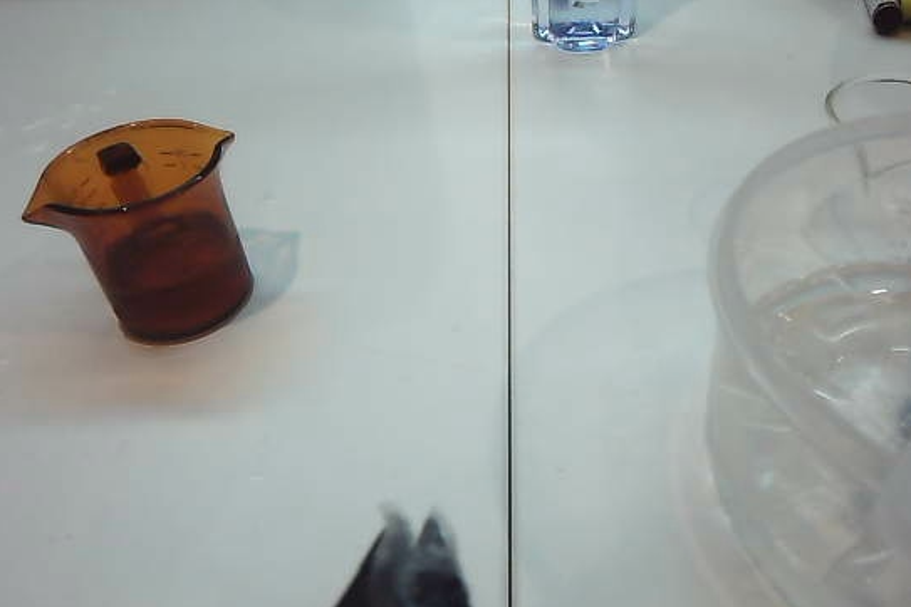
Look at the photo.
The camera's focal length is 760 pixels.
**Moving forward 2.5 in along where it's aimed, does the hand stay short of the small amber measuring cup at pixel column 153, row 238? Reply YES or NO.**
YES

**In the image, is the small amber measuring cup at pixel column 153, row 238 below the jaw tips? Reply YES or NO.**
NO

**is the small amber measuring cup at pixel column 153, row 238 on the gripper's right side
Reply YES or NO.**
NO

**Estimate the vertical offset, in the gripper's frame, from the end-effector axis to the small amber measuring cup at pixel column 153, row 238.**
down: 2.0 in

